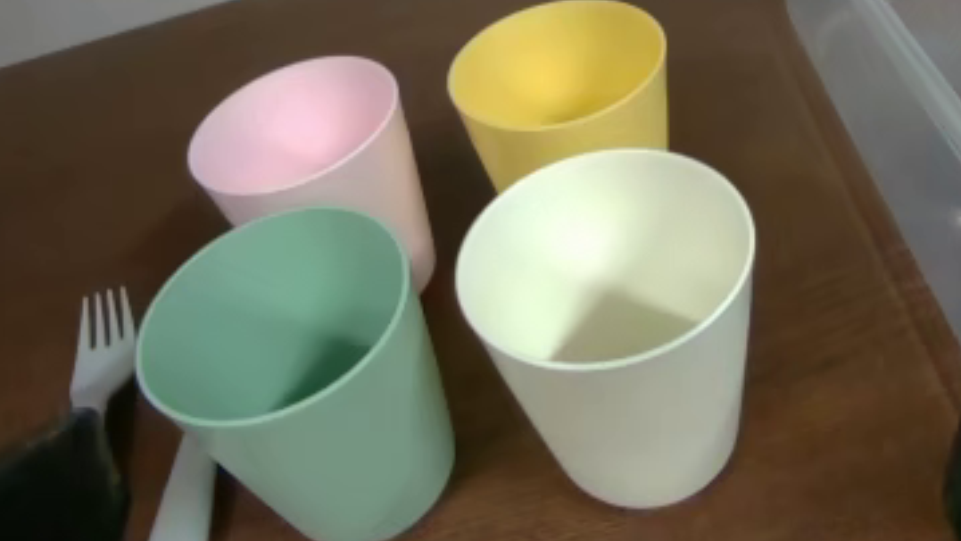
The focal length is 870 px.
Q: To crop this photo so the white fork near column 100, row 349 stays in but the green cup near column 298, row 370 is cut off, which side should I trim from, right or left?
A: right
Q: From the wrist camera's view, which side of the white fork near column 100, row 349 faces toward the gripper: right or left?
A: right
